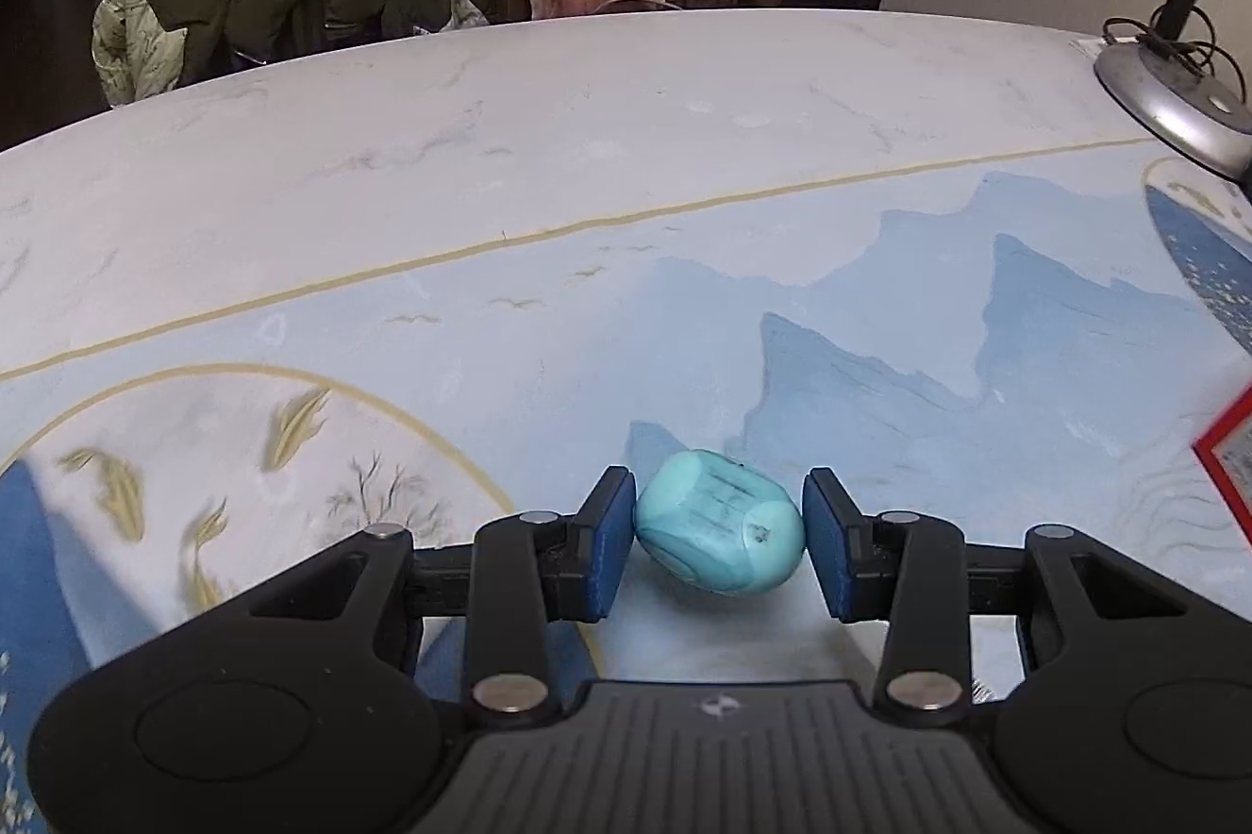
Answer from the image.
Query: How wide is the turquoise rounded block seen at (717, 523), for grasping purposes? No need to be exact.
Result: 3cm
Query: Guess how far the turquoise rounded block seen at (717, 523) is from the lens. No need to be exact.
Result: 13cm
